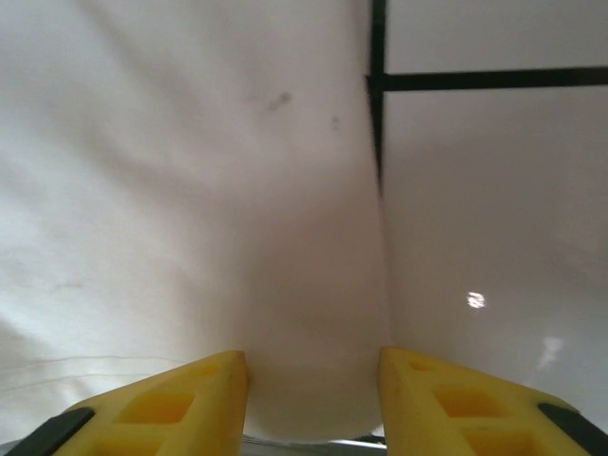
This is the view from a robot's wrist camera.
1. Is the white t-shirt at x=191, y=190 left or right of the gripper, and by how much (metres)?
Left by 0.03 m
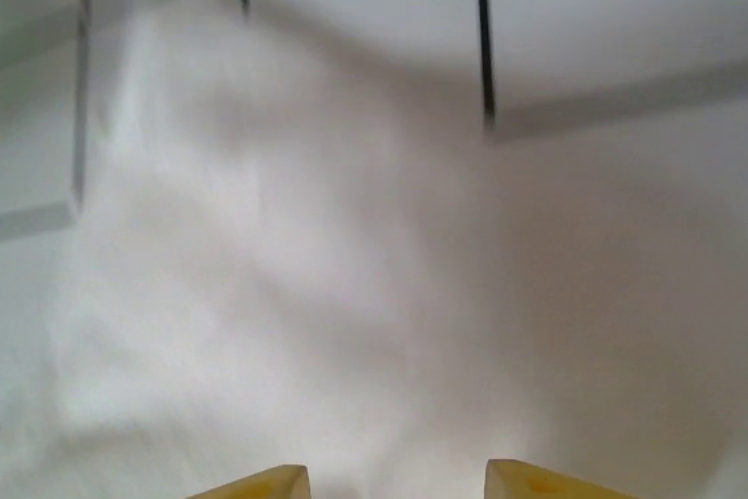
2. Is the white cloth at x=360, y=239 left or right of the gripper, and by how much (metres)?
Left by 0.01 m
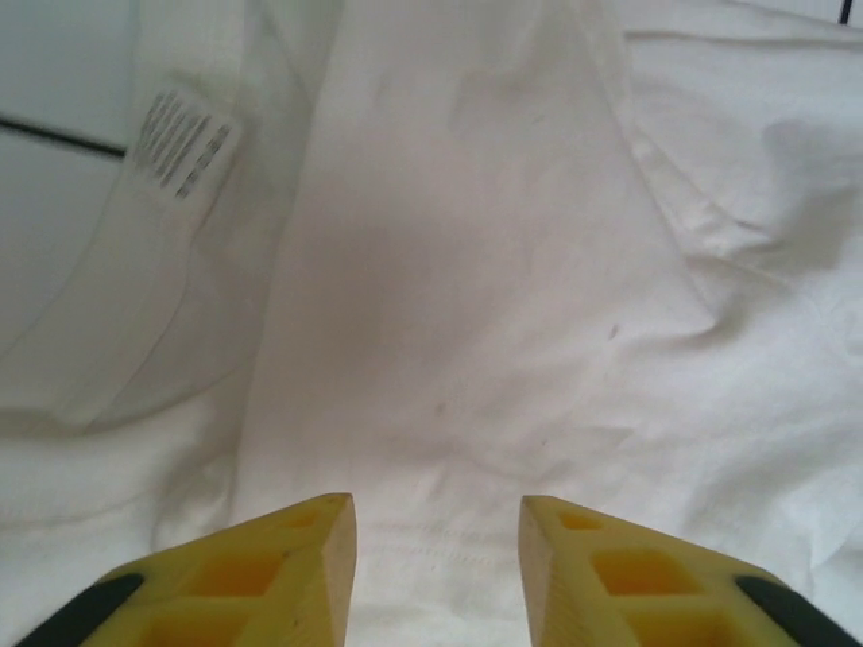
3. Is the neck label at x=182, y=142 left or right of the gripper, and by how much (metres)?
Left by 0.07 m
